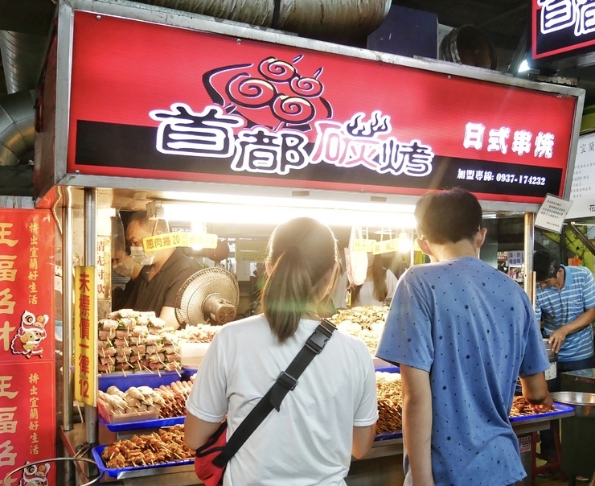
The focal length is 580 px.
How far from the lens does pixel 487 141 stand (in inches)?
168

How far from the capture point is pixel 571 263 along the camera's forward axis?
10.8 m

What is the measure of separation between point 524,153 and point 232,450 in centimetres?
339

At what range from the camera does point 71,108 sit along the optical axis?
9.79 feet

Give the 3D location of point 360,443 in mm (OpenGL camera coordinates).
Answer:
(271, -860, -2431)

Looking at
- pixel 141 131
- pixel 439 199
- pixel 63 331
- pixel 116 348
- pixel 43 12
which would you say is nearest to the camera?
pixel 439 199

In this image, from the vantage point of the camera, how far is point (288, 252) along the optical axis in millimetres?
2258

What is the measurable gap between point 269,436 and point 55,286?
7.98 ft

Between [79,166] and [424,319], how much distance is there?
74.4 inches

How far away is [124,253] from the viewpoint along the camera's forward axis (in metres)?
6.02

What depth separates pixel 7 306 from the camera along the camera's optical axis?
3.75 metres

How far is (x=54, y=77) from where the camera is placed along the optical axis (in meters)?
3.03

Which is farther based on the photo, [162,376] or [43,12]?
[43,12]

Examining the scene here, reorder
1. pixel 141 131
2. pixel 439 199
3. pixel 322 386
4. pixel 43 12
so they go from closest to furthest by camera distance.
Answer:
pixel 322 386 < pixel 439 199 < pixel 141 131 < pixel 43 12

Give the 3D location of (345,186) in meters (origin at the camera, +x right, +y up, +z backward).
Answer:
(0.31, 0.36, -3.76)

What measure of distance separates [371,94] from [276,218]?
1270 millimetres

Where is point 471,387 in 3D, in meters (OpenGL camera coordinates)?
(0.76, -0.63, -2.46)

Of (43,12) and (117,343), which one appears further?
(43,12)

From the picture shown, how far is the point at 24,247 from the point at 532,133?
12.3 ft

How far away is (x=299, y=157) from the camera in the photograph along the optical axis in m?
3.58

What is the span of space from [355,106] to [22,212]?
2.24 m

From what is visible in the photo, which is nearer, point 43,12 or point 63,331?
point 63,331

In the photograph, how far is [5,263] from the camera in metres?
3.75
